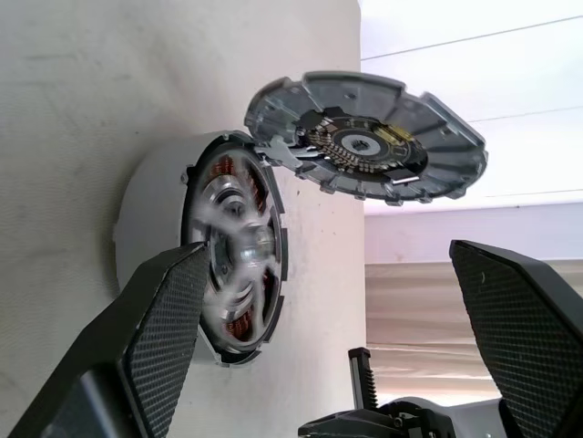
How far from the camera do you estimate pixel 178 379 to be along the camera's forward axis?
7.8cm

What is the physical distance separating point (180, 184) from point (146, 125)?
39 mm

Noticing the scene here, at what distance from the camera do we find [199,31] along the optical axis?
18.4 centimetres

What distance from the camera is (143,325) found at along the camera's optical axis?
2.46 inches

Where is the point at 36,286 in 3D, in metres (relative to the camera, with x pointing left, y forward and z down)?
(0.071, 0.099, 0.018)

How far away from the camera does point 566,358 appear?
2.37 inches

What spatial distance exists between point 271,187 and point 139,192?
0.073 meters

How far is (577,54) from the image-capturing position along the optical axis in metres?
0.630

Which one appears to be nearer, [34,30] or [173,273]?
[173,273]

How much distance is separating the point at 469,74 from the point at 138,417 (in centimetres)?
80.8

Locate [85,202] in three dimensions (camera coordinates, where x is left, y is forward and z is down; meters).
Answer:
(0.067, 0.116, -0.006)

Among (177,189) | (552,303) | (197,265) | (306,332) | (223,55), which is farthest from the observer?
(306,332)

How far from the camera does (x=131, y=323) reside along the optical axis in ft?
0.203

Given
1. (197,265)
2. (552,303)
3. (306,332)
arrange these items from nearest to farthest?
(552,303)
(197,265)
(306,332)

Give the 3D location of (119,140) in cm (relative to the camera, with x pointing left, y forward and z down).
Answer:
(6.3, 13.1, -2.9)

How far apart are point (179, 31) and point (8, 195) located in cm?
11.3

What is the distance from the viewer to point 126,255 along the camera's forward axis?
123mm

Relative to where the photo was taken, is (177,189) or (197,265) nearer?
(197,265)

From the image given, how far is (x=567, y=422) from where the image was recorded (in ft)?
0.199

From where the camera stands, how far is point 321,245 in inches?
15.52

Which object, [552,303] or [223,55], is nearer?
[552,303]

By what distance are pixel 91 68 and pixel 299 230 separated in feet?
0.754

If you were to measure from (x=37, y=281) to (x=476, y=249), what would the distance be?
4.67 inches
